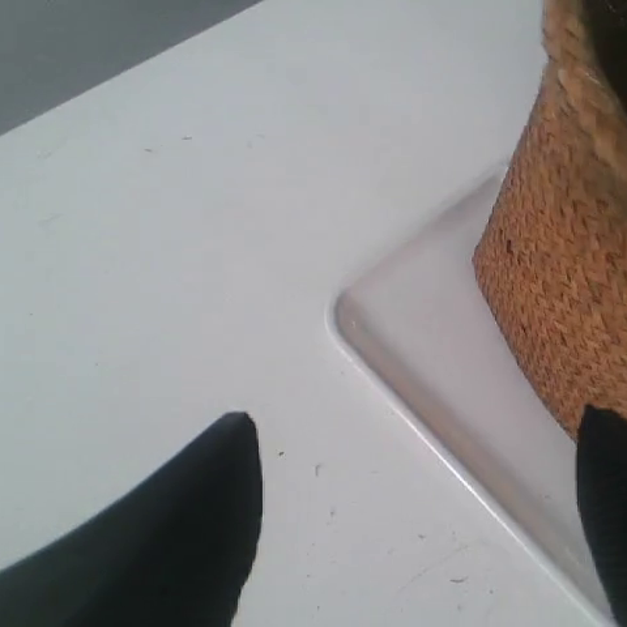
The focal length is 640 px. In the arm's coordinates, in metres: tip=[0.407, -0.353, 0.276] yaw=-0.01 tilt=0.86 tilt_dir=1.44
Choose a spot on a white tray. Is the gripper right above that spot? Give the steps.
White tray: at (416, 319)
Going straight down, the gripper lands at: (336, 572)
Offset right in the image: about 0.040 m
Offset up in the image: about 0.139 m
Image right, in the arm's axes = (cos(yaw), sin(yaw)) = (cos(-0.01), sin(-0.01)) = (1.000, -0.010)
Image up, in the arm's axes = (-sin(yaw), cos(yaw)) = (0.010, 1.000)
Move = offset right * image right + offset up * image up = 0.040 * (1.000, -0.010) + 0.139 * (0.010, 1.000) = (0.041, 0.139) m
Goal = tip + move = (0.407, -0.353) + (0.041, 0.139) = (0.448, -0.214) m
Distance to move = sqrt(0.041^2 + 0.139^2) = 0.145 m
Lined up (within 0.02 m)? 0.145 >= 0.02, so no
